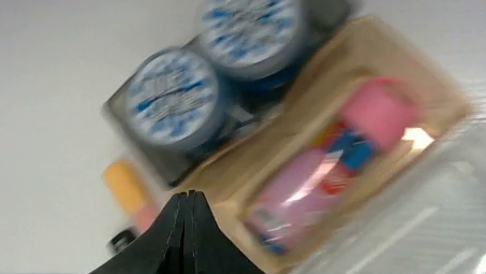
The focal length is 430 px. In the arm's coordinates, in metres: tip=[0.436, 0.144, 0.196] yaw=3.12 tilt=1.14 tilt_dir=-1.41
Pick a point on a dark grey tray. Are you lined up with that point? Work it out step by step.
Dark grey tray: at (332, 1)
Going straight down, the gripper lands at: (267, 220)
Offset right in the image: about 0.049 m
Offset up in the image: about 0.121 m
Image right, in the arm's axes = (cos(yaw), sin(yaw)) = (cos(3.12), sin(3.12)) = (-1.000, 0.022)
Image up, in the arm's axes = (-sin(yaw), cos(yaw)) = (-0.022, -1.000)
Move = offset right * image right + offset up * image up = 0.049 * (-1.000, 0.022) + 0.121 * (-0.022, -1.000) = (-0.052, -0.120) m
Goal = tip + move = (0.436, 0.144) + (-0.052, -0.120) = (0.384, 0.024) m
Length of the move = sqrt((-0.052)^2 + (-0.120)^2) = 0.131 m
Lined up (within 0.02 m)? 0.131 >= 0.02, so no
